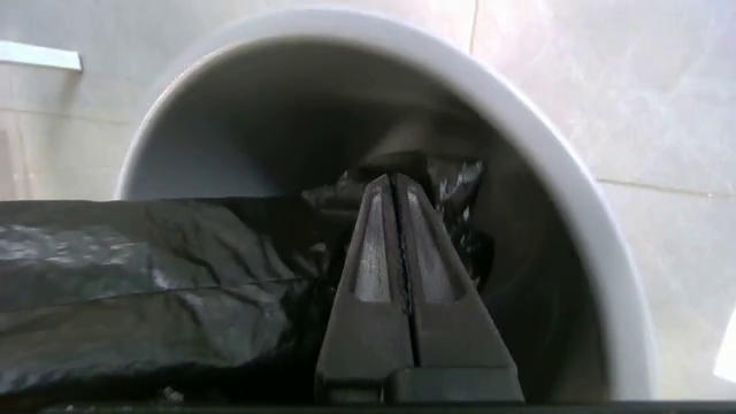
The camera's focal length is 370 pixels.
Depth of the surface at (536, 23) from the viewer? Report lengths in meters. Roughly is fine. The surface at (536, 23) sits about 0.30 m away.
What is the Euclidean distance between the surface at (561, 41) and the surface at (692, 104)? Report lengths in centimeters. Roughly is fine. That's roughly 10 cm.
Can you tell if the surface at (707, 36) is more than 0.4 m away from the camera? no
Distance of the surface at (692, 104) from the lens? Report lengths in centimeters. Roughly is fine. 27 cm from the camera.
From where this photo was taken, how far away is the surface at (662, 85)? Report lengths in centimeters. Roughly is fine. Looks like 27 cm.
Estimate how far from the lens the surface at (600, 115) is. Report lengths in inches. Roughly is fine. I'd say 11 in.
